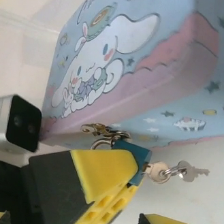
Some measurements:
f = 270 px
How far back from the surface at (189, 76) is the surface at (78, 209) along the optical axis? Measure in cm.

About 2.4 cm.

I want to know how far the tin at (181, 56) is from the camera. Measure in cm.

Somewhere near 12.2 cm.

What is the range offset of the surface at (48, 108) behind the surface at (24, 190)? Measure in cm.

I'd say 6.0 cm.

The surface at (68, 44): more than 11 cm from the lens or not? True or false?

true

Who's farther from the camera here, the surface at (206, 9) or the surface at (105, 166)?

The surface at (105, 166) sits farther back.

